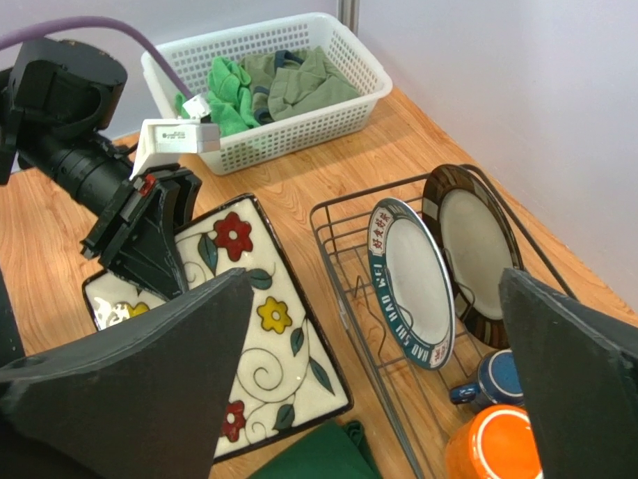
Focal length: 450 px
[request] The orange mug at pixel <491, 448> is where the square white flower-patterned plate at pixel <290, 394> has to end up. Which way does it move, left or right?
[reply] right
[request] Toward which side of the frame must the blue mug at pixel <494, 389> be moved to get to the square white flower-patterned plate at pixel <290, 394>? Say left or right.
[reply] left
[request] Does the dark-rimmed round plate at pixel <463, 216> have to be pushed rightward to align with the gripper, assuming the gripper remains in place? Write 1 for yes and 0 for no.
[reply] 0
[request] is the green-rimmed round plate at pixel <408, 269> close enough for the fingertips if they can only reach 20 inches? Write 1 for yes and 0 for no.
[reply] 1
